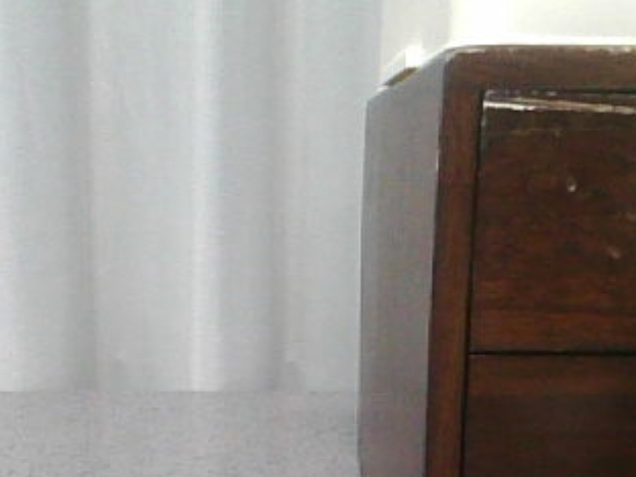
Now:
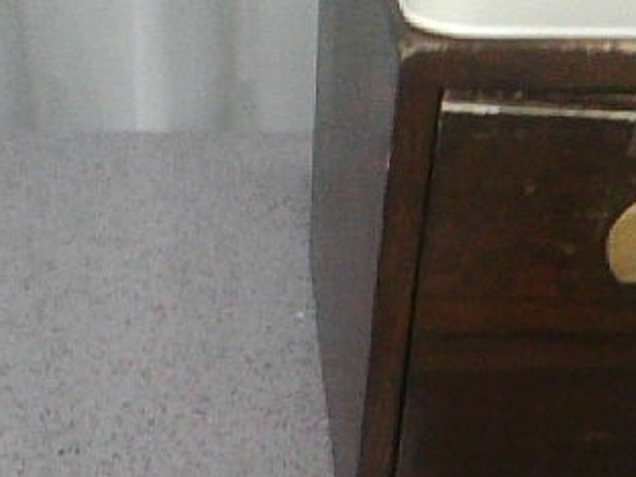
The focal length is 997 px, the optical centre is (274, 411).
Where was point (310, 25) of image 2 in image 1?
[352, 294]
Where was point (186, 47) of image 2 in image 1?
[240, 314]
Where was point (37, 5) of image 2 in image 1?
[110, 278]
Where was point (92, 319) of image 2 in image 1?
out of view
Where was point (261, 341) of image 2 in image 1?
out of view
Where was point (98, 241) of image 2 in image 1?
[152, 451]
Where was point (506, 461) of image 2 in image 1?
out of view
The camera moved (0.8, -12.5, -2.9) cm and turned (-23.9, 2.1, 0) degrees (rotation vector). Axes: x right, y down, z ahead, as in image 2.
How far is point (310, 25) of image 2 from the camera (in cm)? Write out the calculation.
In image 1: (352, 294)
Lens distortion: small
Corrected for the turn = (352, 294) rotated by (23.9, -2.1, 0) degrees = (324, -178)
Shift in y = -178 - 25 = -203 px
Pixels from centre = -178 - 411 = -589 px
Depth = (focal length × move down - pixels from centre × move ahead) / shift = (997 × (-12.5) - (-589) × (-2.9)) / (-203) = (-12462.5 - 1708.1) / (-203) = -14170.6 / (-203) = 69.8 cm
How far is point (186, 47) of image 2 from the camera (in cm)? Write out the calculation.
In image 1: (240, 314)
Lens distortion: small
Corrected for the turn = (240, 314) rotated by (23.9, -2.1, 0) degrees = (195, -153)
Shift in y = -153 - 47 = -200 px
Pixels from centre = -153 - 411 = -564 px
Depth = (focal length × move down - pixels from centre × move ahead) / shift = (997 × (-12.5) - (-564) × (-2.9)) / (-200) = (-12462.5 - 1635.6) / (-200) = -14098.1 / (-200) = 70.5 cm
